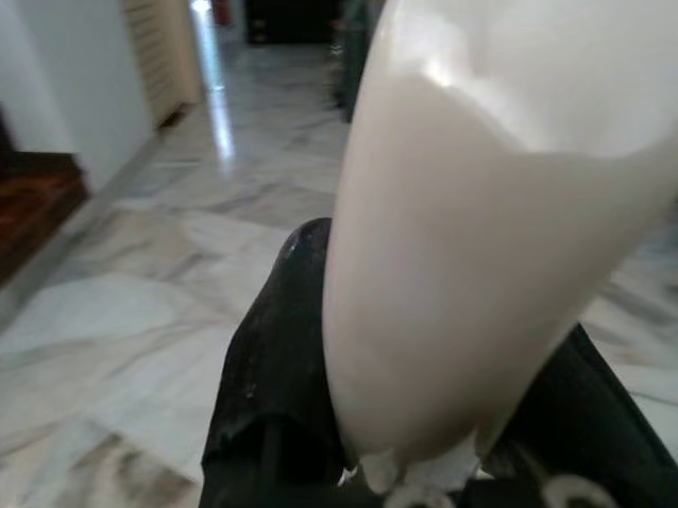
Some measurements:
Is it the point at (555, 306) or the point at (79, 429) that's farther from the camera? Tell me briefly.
My answer is the point at (79, 429).
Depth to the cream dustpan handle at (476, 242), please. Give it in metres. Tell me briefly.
Somewhere near 0.063 metres.
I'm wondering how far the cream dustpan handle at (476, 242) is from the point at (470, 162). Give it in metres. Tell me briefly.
roughly 0.012 metres
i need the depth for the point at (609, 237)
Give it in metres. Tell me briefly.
Roughly 0.060 metres.
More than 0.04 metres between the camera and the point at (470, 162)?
Yes.
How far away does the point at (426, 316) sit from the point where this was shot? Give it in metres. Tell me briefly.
Approximately 0.071 metres.
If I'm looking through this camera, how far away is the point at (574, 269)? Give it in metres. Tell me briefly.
The point at (574, 269) sits about 0.062 metres away.
